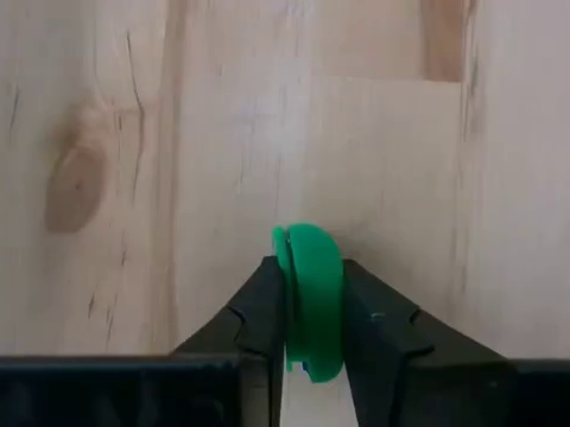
What's the distance from my viewpoint to the point at (58, 330)?
[a] 9 cm
[b] 19 cm
=> [a]
What's the distance from my viewpoint to the point at (391, 127)?
[a] 5 cm
[b] 9 cm
[c] 17 cm
[d] 32 cm
=> [b]
What's the distance from my viewpoint to the point at (71, 183)?
[a] 16 cm
[b] 9 cm
=> [b]
What's the distance from my viewpoint to the point at (506, 125)?
[a] 5 cm
[b] 9 cm
[c] 3 cm
=> [b]
What's the distance from my viewpoint to the point at (111, 299)?
[a] 16 cm
[b] 9 cm
=> [b]
What's the distance from my viewpoint to the point at (321, 349)?
[a] 15 cm
[b] 54 cm
[c] 29 cm
[d] 8 cm
=> [d]
Quick check: how far is the point at (58, 330) from the point at (381, 257)?
[a] 12 cm
[b] 8 cm
=> [b]
